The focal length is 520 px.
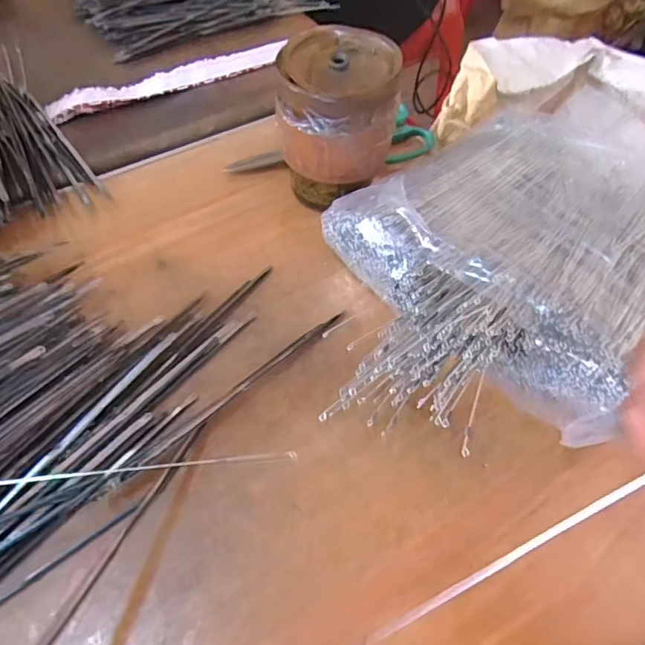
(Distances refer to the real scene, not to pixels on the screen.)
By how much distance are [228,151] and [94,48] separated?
21.9cm

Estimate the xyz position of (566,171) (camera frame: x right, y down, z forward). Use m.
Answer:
(0.170, -0.105, 0.359)

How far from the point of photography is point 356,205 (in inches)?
13.41

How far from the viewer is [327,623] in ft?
0.83

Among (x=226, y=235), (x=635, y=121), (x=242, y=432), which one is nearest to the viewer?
(x=242, y=432)

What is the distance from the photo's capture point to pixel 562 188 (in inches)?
13.69

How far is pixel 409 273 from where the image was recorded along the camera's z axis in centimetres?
31.1

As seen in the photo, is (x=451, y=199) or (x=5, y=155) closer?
(x=451, y=199)

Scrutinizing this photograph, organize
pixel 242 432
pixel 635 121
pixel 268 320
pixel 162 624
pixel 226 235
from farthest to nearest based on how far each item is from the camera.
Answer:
pixel 635 121
pixel 226 235
pixel 268 320
pixel 242 432
pixel 162 624

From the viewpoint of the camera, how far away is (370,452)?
0.985 ft

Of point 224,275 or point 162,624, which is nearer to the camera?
point 162,624

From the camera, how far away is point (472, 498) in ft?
0.95

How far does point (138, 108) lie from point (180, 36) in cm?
13.6

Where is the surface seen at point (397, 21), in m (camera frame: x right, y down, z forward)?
(0.129, -0.514, 0.883)

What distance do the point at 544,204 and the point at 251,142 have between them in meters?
0.26

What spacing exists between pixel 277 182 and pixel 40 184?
0.602 feet

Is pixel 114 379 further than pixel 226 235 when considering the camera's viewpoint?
No

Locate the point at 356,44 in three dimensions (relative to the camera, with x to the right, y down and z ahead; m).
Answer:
(0.024, -0.198, 0.368)

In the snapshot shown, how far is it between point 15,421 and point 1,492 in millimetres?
38

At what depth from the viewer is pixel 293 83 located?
0.34 meters

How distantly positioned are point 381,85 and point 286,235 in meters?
0.13

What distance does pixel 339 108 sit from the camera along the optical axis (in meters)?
0.34

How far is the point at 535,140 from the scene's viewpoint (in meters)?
0.38
